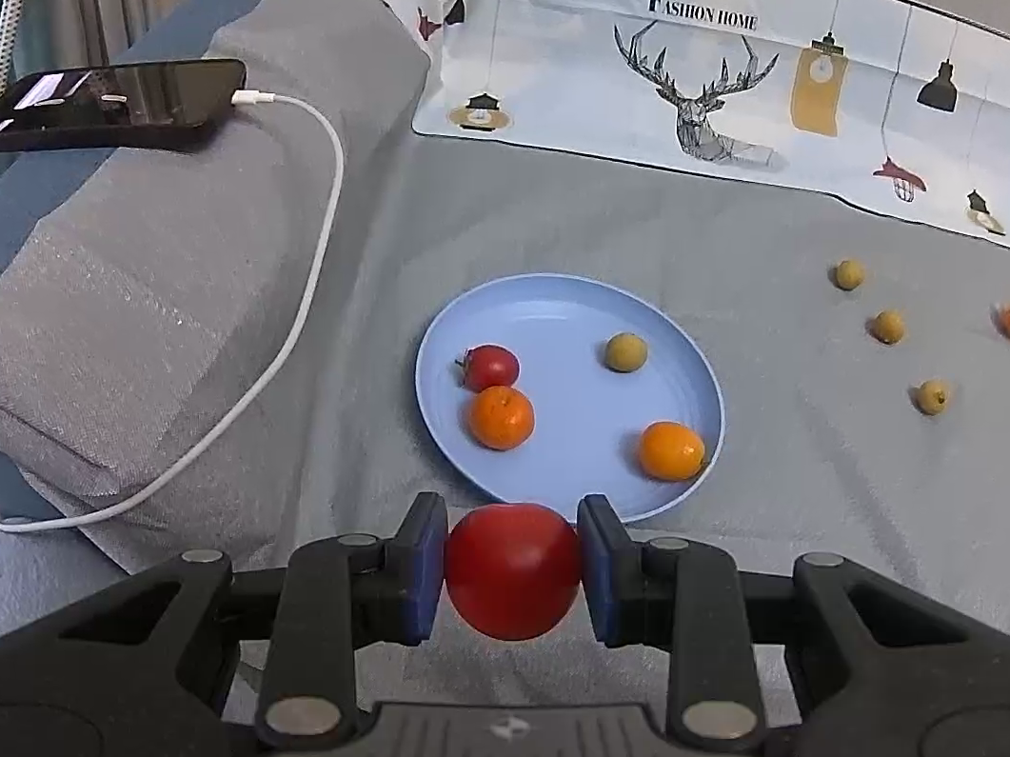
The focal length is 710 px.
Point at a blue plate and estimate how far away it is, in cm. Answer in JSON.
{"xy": [537, 313], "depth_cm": 49.8}
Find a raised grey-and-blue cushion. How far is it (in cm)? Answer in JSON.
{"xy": [89, 313], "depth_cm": 24.5}
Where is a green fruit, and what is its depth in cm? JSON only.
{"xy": [625, 353], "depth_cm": 47.2}
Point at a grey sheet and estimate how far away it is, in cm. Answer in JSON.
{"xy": [630, 237], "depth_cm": 59.1}
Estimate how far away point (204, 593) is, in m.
0.082
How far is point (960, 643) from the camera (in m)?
0.070
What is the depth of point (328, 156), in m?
0.395
